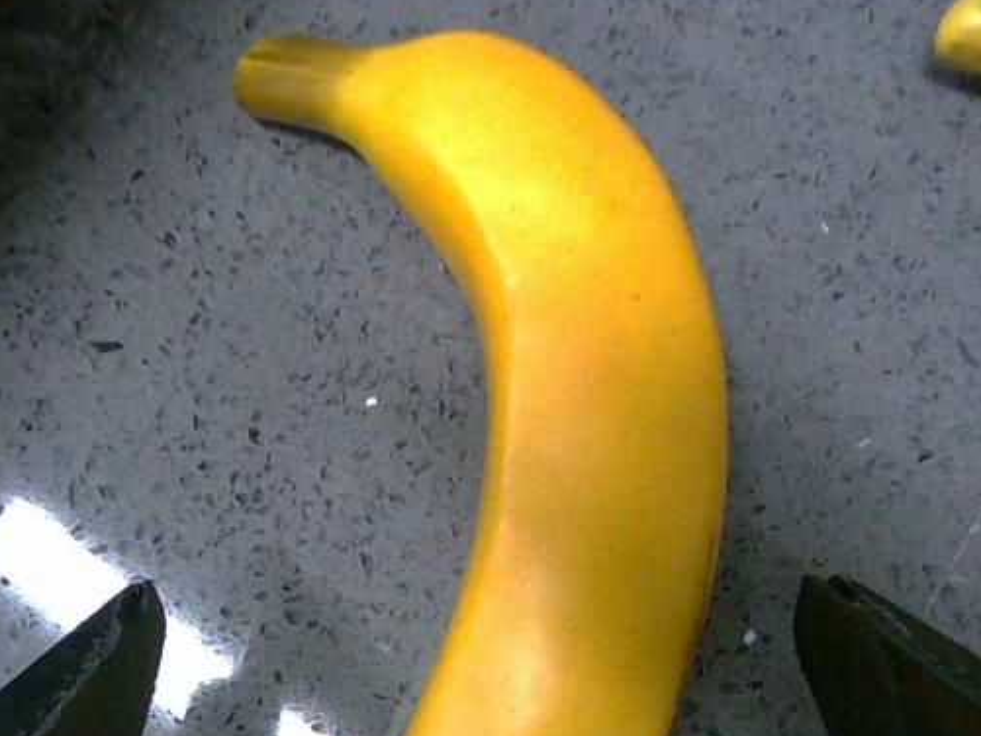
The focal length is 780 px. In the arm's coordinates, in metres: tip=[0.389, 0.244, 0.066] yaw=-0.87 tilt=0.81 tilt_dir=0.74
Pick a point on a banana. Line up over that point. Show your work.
Banana: at (586, 374)
Spot straight below the gripper: (449, 604)
Gap right in the picture ≈ 0.020 m
Gap up in the picture ≈ 0.032 m
Picture right, in the arm's axes = (cos(yaw), sin(yaw)) = (cos(-0.87), sin(-0.87)) = (0.645, -0.764)
Picture up, in the arm's axes = (-sin(yaw), cos(yaw)) = (0.764, 0.645)
Move = gap right × picture right + gap up × picture up = 0.020 × (0.645, -0.764) + 0.032 × (0.764, 0.645) = (0.037, 0.005) m
New position = tip + move = (0.389, 0.244) + (0.037, 0.005) = (0.426, 0.249) m
Distance to move = √(0.037² + 0.005²) = 0.037 m
Lined up to begin with (within 0.02 m)? 0.037 ≥ 0.02, so no
